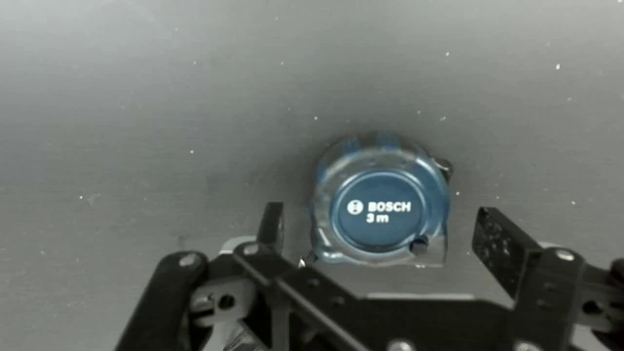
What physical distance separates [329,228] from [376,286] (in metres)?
0.07

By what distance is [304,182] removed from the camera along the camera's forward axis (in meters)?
0.19

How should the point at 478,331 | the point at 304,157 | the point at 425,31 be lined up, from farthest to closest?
the point at 304,157 > the point at 425,31 > the point at 478,331

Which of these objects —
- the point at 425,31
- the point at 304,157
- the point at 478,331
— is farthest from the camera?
the point at 304,157

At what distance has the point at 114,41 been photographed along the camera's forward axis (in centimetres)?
16.8

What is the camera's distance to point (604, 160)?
0.18 metres

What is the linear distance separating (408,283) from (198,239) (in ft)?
0.40

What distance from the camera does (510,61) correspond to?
6.44 inches

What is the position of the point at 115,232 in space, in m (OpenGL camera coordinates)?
(-0.111, -0.031, -0.199)

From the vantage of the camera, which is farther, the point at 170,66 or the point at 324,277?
the point at 170,66

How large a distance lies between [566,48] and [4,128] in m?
0.28

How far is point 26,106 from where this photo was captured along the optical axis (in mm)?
179

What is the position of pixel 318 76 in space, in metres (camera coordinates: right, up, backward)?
(0.002, 0.048, -0.169)

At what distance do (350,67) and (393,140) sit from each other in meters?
0.04

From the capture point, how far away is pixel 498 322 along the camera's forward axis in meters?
0.09

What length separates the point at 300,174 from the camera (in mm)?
184

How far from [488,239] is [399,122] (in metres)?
0.07

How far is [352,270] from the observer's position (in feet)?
0.66

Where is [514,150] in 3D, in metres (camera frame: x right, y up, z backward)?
(0.099, 0.013, -0.176)

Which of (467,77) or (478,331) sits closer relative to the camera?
(478,331)

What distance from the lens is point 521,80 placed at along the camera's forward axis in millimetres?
166

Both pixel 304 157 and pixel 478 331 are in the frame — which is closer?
pixel 478 331

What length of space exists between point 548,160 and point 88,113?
230 millimetres
